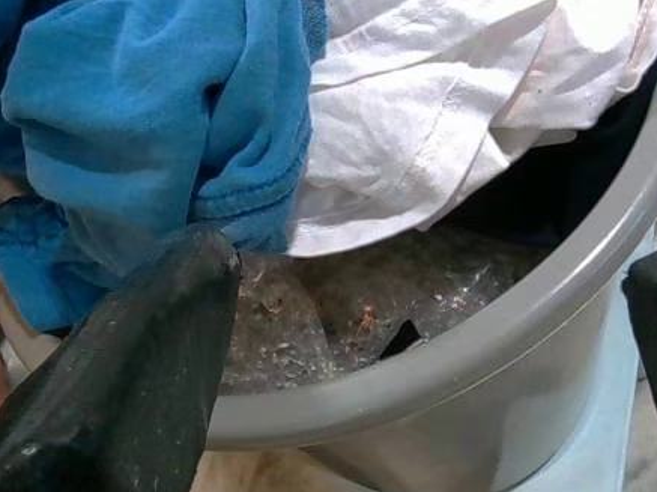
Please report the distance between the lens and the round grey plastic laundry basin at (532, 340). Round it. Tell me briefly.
Roughly 17 centimeters from the viewpoint.
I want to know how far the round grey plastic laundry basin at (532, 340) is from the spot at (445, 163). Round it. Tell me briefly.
Estimated: 6 centimeters.
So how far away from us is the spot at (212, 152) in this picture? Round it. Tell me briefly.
Looks like 16 centimeters.
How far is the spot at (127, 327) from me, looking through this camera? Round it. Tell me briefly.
Looks like 7 centimeters.
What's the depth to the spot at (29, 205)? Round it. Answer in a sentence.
Its depth is about 23 centimeters.
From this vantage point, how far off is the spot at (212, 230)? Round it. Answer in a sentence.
It's 10 centimeters away.
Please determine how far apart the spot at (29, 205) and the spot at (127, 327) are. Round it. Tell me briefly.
Close to 18 centimeters.
